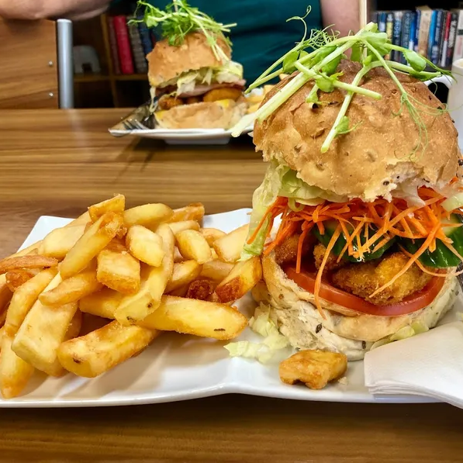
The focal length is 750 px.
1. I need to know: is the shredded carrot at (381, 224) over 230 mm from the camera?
yes
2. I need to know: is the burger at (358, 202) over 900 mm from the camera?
no
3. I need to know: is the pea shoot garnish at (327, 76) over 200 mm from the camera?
yes
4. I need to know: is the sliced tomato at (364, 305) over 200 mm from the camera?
yes
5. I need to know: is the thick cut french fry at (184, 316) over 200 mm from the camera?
yes
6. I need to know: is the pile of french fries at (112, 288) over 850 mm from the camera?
no
